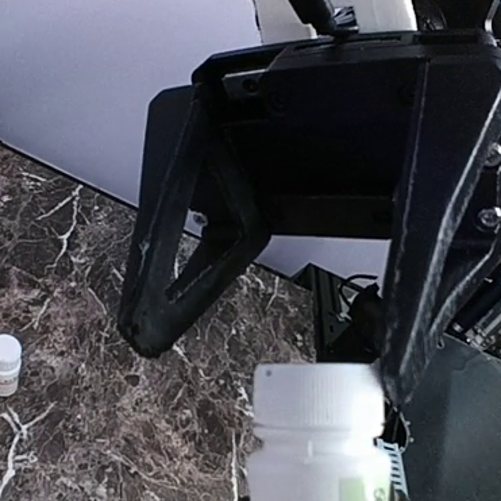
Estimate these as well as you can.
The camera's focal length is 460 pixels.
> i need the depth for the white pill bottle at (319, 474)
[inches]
Around 2.9 inches
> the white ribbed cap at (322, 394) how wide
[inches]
Around 0.4 inches
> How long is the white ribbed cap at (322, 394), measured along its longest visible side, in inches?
Around 0.9 inches
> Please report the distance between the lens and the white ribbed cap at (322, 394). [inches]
Around 3.1 inches
